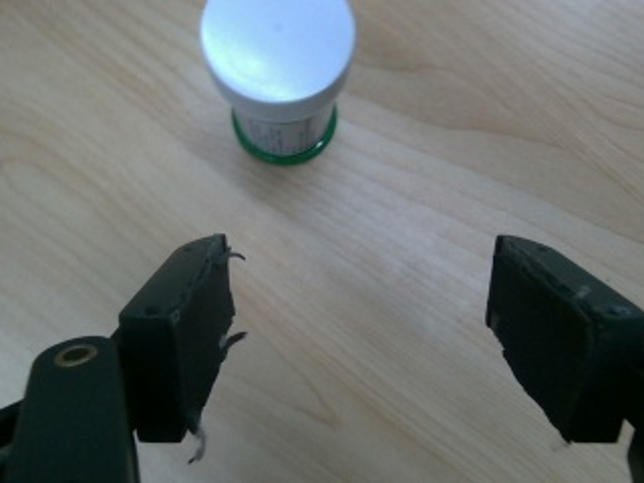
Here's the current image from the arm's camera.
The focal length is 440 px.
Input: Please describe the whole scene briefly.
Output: A small container with a pale lid and a green rim at its base stands near the top of the view on a light wood-look surface. Two dark gripper fingers reach in from the left and right, with nothing held between them. The left finger has some frayed bits along its inner edge.
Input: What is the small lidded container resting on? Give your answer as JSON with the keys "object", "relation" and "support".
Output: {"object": "small lidded container", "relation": "on", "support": "light wooden surface"}
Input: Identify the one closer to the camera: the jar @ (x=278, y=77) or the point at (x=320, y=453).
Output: The jar @ (x=278, y=77)
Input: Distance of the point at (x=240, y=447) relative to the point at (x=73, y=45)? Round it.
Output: About 16 centimeters
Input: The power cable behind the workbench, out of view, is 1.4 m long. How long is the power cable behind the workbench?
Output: The power cable is 1.4 m long.
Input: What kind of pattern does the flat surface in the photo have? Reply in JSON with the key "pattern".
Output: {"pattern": "wood grain"}
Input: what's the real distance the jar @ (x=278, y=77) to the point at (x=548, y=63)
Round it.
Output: About 12 centimeters
